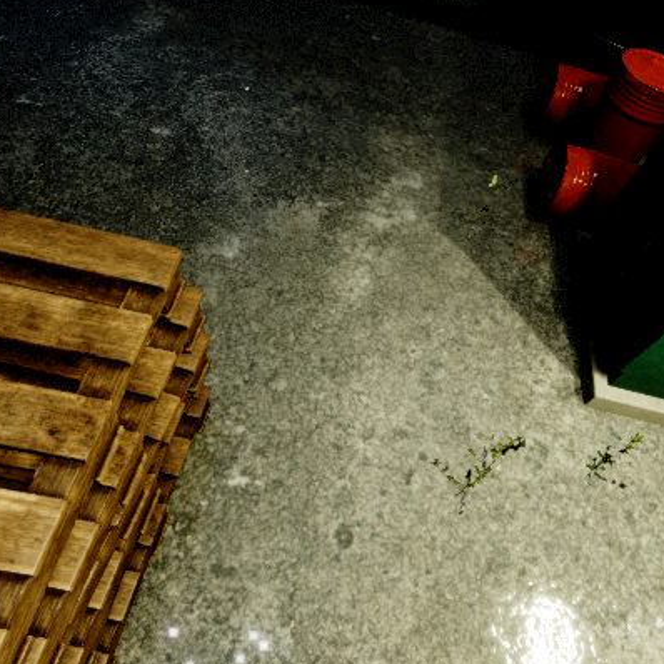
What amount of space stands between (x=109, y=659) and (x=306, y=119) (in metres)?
3.87

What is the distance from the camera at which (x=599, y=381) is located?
3312mm

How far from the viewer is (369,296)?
361 cm

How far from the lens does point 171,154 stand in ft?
13.2

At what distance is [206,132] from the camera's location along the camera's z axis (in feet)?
13.8

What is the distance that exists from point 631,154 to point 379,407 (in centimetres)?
307

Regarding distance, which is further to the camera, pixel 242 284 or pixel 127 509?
pixel 242 284

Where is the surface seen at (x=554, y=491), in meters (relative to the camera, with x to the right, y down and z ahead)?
(1.30, 0.92, 3.05)

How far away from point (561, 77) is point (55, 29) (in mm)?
4409

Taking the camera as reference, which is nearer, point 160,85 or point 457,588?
point 457,588

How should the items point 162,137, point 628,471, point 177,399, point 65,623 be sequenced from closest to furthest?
1. point 65,623
2. point 177,399
3. point 628,471
4. point 162,137

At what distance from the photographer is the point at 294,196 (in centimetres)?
400

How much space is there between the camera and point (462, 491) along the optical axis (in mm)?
2875

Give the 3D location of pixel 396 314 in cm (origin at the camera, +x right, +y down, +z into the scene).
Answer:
(44, -12, 356)

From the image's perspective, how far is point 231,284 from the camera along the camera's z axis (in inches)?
138

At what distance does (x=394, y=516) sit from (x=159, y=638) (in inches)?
47.0

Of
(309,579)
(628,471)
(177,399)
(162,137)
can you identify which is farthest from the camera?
(162,137)

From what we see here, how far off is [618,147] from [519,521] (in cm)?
311

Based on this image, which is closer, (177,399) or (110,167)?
(177,399)

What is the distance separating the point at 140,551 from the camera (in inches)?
97.1

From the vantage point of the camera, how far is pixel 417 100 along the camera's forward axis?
491 centimetres

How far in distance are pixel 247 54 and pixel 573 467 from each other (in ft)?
14.4

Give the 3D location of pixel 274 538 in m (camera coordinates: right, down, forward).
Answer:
(-0.27, 1.01, 2.74)
